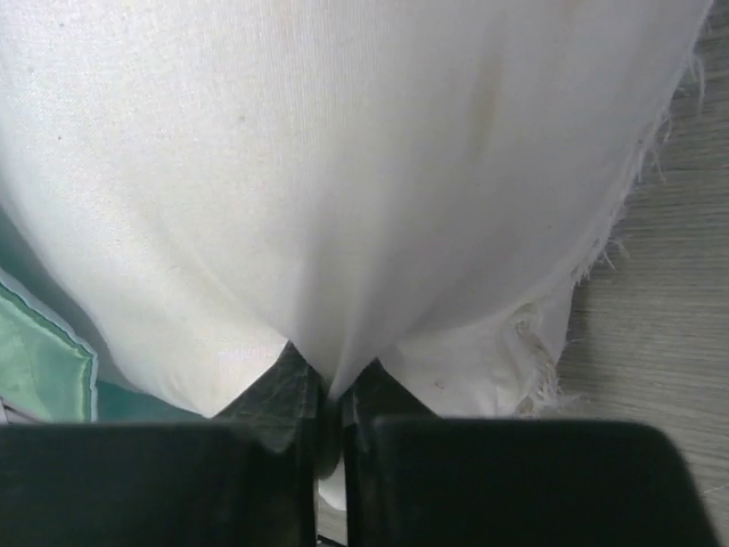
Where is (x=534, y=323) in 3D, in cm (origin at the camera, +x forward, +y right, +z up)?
(21.4, 7.3, -2.1)

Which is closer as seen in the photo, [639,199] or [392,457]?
[392,457]

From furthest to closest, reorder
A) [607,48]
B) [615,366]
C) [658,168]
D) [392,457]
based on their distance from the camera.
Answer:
[615,366], [658,168], [607,48], [392,457]

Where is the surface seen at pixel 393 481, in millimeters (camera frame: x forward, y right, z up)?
(33, 2, -14)

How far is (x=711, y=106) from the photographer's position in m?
0.181

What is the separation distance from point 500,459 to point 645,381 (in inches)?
8.54

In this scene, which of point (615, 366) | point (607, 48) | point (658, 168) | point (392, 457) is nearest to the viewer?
point (392, 457)

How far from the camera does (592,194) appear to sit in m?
0.195

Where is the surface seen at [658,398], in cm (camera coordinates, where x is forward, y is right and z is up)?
(21.4, 12.6, -5.4)

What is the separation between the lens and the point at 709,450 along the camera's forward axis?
209mm

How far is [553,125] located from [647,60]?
40mm

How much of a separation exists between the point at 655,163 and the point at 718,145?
20 mm

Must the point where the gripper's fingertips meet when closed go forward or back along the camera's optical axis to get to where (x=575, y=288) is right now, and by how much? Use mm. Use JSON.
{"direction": "forward", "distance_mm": 72}

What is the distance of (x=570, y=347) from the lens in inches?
9.00

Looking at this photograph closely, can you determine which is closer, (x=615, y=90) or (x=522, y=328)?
(x=615, y=90)

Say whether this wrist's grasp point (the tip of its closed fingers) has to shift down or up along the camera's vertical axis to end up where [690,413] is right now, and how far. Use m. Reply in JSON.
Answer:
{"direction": "down", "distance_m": 0.039}

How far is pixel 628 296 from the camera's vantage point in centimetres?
21.1

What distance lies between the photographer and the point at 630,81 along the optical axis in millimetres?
177

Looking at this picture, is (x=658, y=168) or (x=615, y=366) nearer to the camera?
(x=658, y=168)

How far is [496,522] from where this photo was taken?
0.100 ft

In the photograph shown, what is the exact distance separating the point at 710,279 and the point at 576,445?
0.656 ft

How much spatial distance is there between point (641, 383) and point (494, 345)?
0.068 m

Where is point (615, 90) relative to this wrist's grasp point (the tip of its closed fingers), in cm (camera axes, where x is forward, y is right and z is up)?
(2.8, 9.8, 8.4)

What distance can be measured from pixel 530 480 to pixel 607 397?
22.2 cm

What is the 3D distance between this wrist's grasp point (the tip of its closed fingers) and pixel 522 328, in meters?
0.100

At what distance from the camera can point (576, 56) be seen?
0.547 feet

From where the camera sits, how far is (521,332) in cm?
21.3
